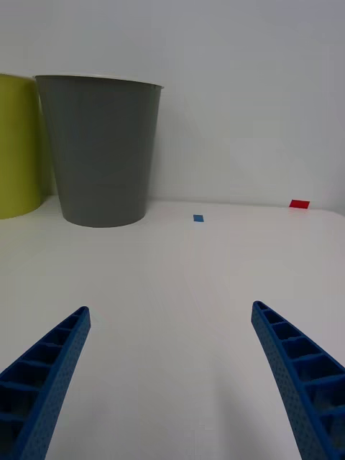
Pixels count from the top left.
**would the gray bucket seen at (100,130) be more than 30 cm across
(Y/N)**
N

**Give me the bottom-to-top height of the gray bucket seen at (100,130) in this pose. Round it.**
22 cm

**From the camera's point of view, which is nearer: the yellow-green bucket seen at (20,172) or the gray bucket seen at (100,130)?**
The gray bucket

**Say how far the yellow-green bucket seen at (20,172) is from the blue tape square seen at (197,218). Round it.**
33 cm

